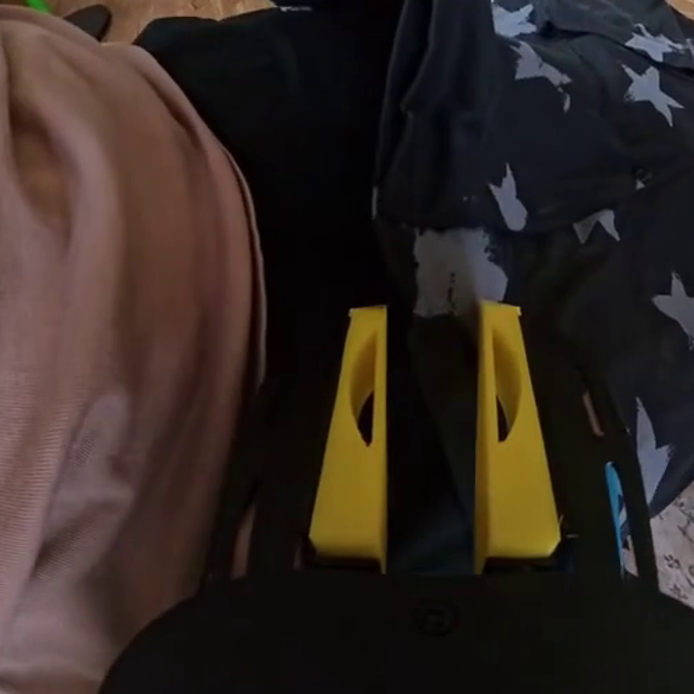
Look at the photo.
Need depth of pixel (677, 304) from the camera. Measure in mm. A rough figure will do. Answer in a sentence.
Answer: From the viewpoint of this photo, pixel (677, 304) is 247 mm away.
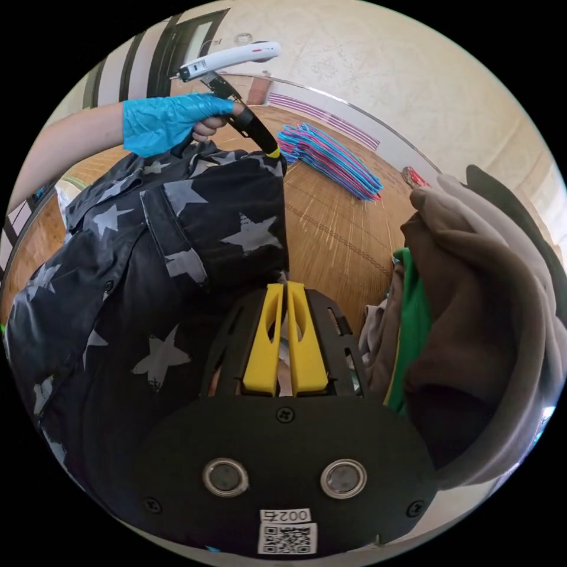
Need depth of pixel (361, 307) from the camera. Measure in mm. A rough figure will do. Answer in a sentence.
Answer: From the viewpoint of this photo, pixel (361, 307) is 279 mm away.
